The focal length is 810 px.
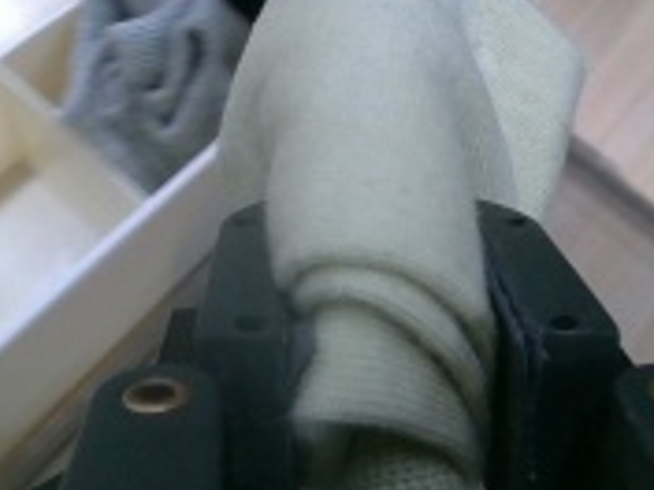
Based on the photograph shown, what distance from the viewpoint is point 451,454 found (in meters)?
0.082

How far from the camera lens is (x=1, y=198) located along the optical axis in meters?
0.230

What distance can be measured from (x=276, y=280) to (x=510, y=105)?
0.058m

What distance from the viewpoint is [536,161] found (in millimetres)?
126

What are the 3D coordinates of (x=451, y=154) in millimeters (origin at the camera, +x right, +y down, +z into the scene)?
(14, -11, 94)

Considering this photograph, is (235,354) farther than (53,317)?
No

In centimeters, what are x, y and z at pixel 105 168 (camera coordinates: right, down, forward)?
(-5.3, -1.8, 19.0)

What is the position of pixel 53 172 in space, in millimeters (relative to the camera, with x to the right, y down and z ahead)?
(-76, -20, 221)

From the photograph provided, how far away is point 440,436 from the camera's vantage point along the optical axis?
80mm

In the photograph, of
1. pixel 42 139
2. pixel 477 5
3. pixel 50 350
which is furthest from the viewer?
pixel 42 139

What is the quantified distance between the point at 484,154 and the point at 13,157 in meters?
0.163

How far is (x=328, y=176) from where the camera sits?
89 mm

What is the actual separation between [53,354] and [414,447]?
0.383 feet

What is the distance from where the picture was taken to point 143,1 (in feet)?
0.648

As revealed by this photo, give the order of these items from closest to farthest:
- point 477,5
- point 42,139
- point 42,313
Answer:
point 477,5 < point 42,313 < point 42,139

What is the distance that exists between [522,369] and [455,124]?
35 mm

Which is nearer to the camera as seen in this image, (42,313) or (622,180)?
(42,313)

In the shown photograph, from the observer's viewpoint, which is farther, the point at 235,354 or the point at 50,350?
the point at 50,350

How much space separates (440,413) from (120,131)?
12.9 cm

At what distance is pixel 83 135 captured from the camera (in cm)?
18.6

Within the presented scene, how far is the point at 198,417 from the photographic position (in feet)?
0.220

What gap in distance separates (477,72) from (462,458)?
0.060m

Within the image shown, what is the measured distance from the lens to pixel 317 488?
8.5cm
